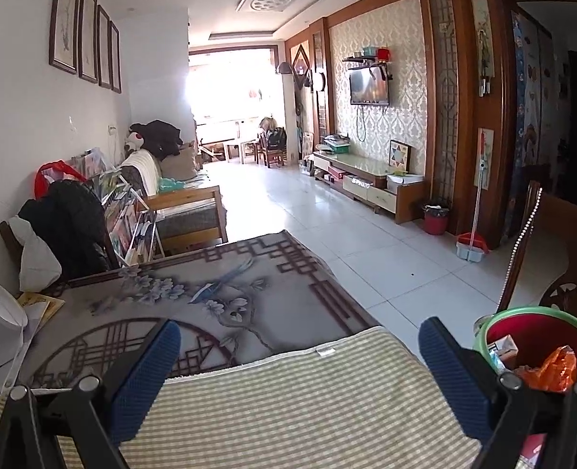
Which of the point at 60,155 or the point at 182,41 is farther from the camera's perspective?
the point at 182,41

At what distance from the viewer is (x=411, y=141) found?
2650 mm

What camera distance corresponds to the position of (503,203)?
186.2 centimetres

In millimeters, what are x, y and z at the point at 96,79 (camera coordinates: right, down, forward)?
(-1489, -1184, 1667)

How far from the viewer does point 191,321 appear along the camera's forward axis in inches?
20.17

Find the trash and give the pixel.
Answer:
(551, 370)

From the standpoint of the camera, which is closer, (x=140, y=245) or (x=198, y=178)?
(x=140, y=245)

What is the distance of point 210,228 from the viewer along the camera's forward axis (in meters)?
2.170

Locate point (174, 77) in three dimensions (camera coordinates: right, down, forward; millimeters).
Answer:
(-1424, -1922, 3057)

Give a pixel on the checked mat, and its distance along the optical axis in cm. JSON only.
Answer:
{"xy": [283, 420], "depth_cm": 31.9}

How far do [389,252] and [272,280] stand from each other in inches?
68.56

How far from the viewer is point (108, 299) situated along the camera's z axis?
0.587 metres

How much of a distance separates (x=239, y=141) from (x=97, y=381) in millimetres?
5661

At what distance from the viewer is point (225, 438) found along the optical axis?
0.297m

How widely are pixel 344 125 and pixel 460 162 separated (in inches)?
79.57

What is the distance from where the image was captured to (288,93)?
479.1 centimetres

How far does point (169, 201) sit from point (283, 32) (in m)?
3.884

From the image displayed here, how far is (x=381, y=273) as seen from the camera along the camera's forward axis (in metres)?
1.911

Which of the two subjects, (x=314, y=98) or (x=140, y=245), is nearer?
(x=140, y=245)
